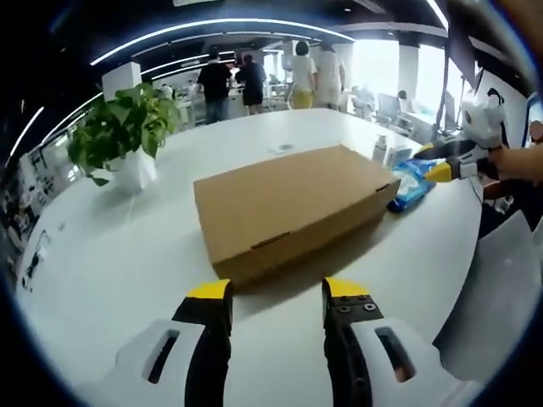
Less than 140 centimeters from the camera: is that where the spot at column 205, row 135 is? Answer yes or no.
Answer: yes
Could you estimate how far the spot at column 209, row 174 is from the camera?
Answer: Maybe 45.6 centimeters.
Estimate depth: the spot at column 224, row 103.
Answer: Approximately 239.4 centimeters.
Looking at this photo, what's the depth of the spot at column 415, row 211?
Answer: I'd say 31.3 centimeters.
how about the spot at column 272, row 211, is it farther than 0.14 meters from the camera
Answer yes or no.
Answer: yes
